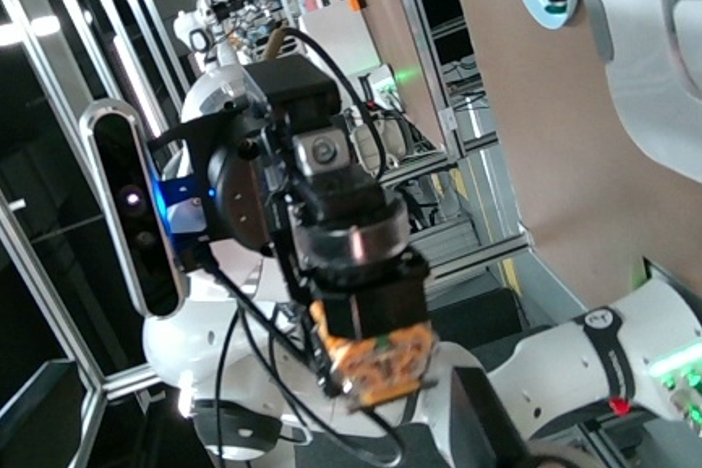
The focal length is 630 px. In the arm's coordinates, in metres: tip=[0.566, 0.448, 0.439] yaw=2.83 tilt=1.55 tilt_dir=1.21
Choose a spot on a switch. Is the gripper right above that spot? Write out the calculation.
Switch: at (380, 363)
Spot straight below the gripper: right of the picture
Gap right in the picture ≈ 0.028 m (measured parallel to the ground, though from here the point appears left of the landing spot)
Gap up in the picture ≈ -0.051 m
Picture right, in the arm's axes = (cos(yaw), sin(yaw)) = (cos(2.83), sin(2.83)) = (-0.952, 0.307)
Picture up, in the arm's axes = (-sin(yaw), cos(yaw)) = (-0.307, -0.952)
Move = gap right · picture right + gap up · picture up = 0.028 · (-0.952, 0.307) + (-0.051) · (-0.307, -0.952) = (-0.011, 0.057) m
Goal = tip + move = (0.566, 0.448) + (-0.011, 0.057) = (0.555, 0.505) m
Distance to move = √((-0.011)² + 0.057²) = 0.058 m
Lined up (within 0.02 m)? 0.058 ≥ 0.02, so no
